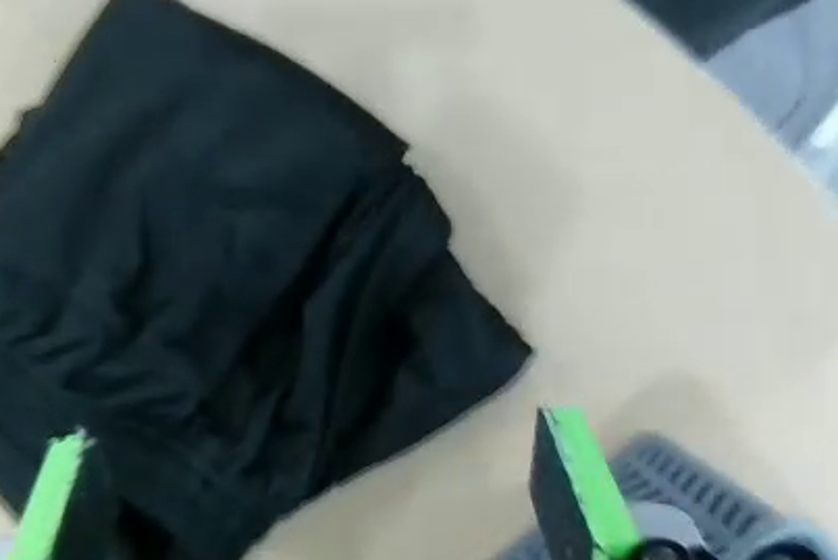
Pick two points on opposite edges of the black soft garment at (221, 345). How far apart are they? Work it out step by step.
Physical size ≈ 20.0 cm
Edge pixels: (13, 136), (352, 476)
Size in the image = √((352 − 13)² + (476 − 136)²) = 480 px
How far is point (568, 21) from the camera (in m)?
0.319
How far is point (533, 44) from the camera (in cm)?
31.9
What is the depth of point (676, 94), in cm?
32.1
